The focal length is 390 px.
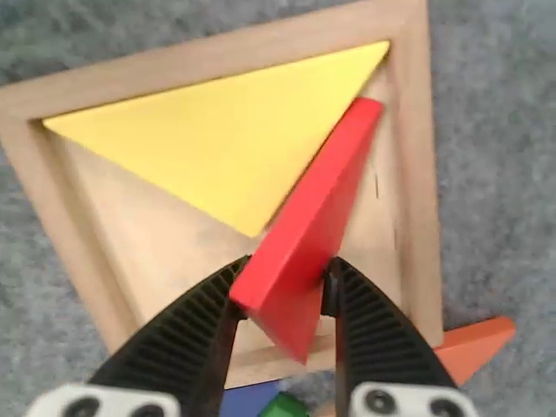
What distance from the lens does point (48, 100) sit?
11.1cm

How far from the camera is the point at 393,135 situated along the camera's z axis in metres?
0.130

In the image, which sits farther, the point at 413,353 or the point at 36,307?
the point at 36,307

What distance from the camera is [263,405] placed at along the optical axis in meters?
0.166

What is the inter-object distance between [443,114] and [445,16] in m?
0.029

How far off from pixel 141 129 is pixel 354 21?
69 millimetres

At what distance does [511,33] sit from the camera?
12.2cm

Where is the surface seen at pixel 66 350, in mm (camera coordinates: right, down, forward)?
(-82, 58, 156)

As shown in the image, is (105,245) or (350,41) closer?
(350,41)

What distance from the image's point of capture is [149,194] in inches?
5.20

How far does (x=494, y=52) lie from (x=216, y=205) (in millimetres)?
100

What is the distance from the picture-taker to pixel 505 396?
18.6 cm

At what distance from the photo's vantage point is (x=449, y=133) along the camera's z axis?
0.133 m

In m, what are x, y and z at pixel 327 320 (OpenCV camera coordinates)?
(0.020, 0.045, 0.153)

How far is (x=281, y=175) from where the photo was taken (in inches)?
4.89

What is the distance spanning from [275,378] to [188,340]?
0.082 metres

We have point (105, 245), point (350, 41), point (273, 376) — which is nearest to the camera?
point (350, 41)

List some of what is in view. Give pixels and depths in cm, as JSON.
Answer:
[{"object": "square wooden tray", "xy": [218, 54], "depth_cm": 11.0}, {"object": "yellow triangle", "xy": [235, 130], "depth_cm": 11.8}]
